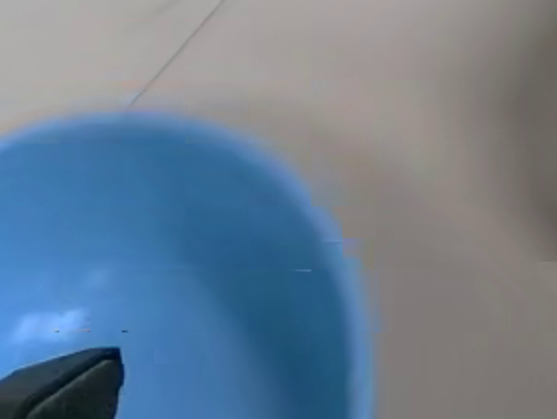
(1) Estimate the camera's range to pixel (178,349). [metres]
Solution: 0.182 metres
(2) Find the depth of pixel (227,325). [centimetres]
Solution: 17.6 centimetres
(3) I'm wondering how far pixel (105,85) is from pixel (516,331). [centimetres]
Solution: 15.8 centimetres
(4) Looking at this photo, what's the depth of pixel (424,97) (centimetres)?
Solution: 21.5 centimetres
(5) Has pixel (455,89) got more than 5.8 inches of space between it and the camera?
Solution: Yes
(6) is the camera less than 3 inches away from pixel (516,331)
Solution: No
